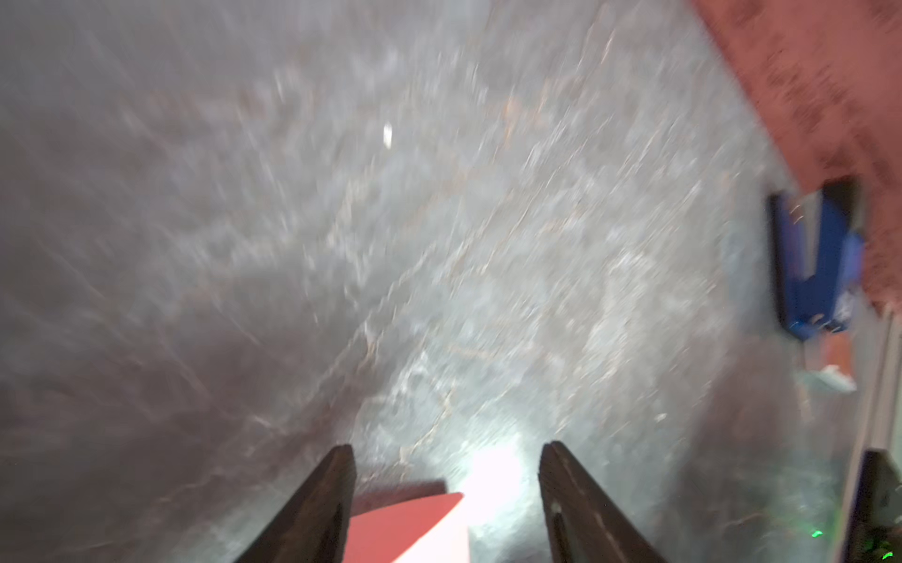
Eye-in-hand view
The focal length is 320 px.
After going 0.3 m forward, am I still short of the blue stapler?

No.

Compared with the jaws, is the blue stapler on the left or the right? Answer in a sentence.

That's right.

